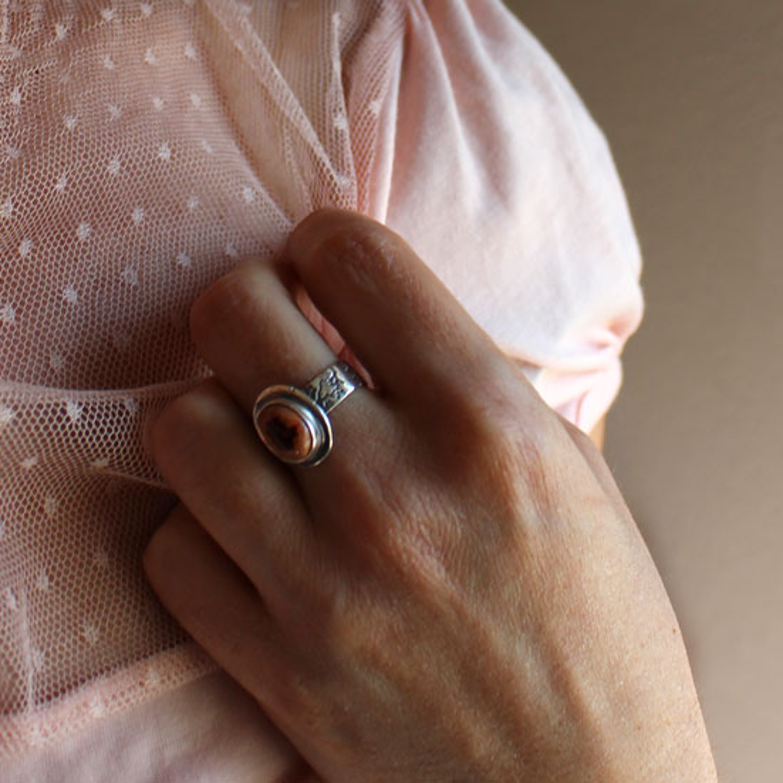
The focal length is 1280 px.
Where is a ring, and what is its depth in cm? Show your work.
Pixel: (303, 415)
Edges: (267, 449), (353, 368)
Size in the image = sqrt((353 - 267)^2 + (449 - 368)^2) = 118 px
Real size: about 2.2 cm
Depth = focal length * real size / size in the image = 1280 * 2.2 / 118 = 23.9 cm
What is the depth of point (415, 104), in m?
0.31
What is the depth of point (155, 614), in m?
0.25
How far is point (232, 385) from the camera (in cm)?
24.7
